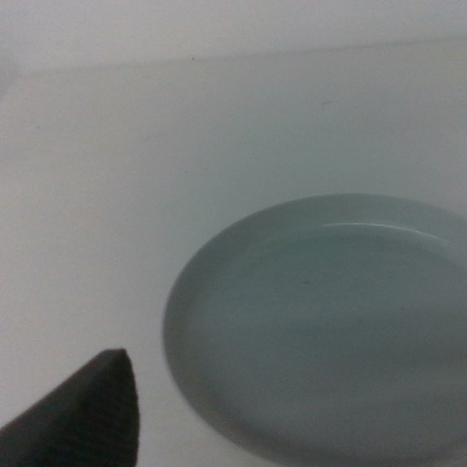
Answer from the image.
Give the horizontal offset in the image from the fingertips to the grey-blue bowl at (354, 323). I need it in centimetres. Number only. Count right as positive.
2.4
Given the gripper's current pointing direction, how far ahead of the fingertips is the grey-blue bowl at (354, 323) in centimetres? Number only.
16.8
